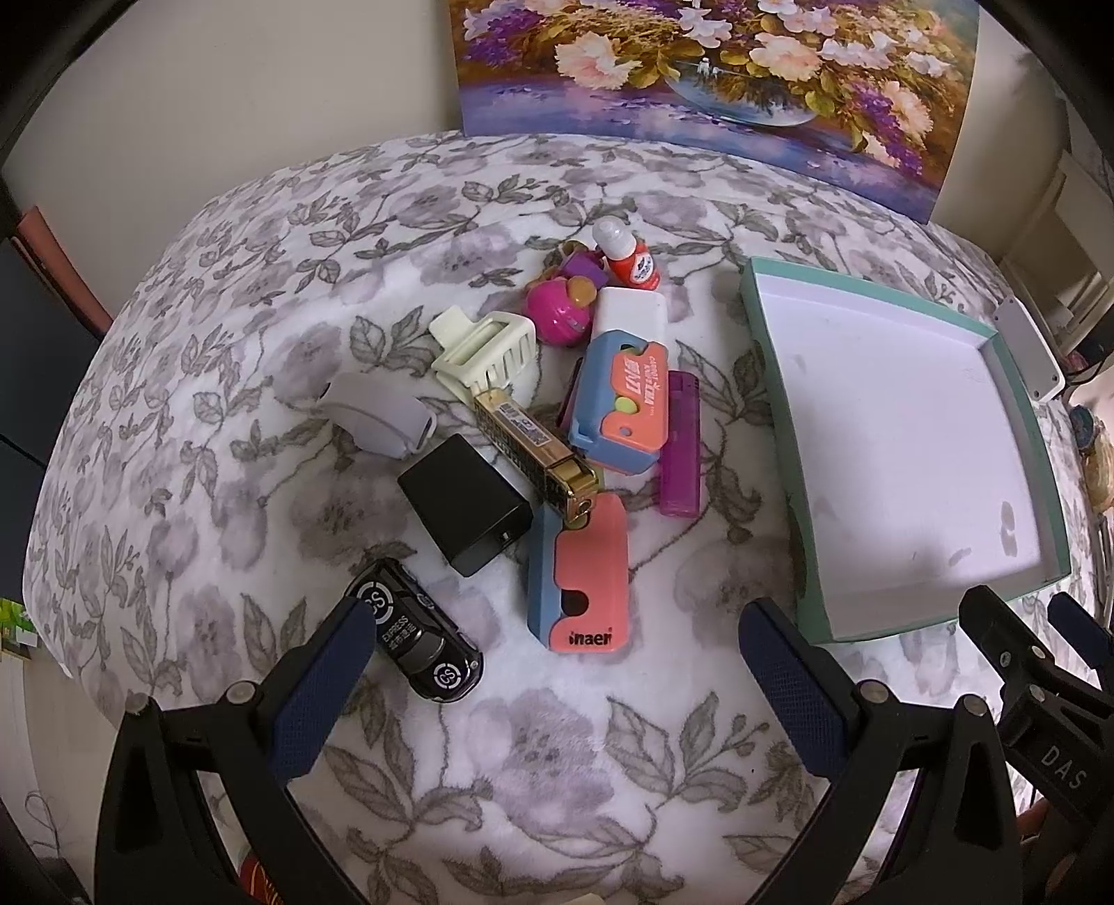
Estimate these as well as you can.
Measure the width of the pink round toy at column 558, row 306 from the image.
I'd estimate 1.5 in.

